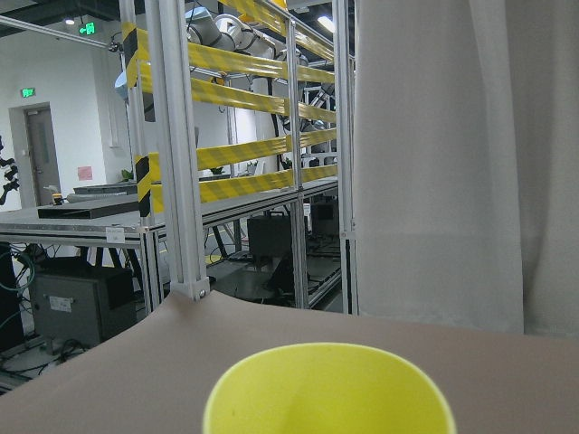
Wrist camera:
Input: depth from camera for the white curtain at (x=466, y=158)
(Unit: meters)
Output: 0.903 m
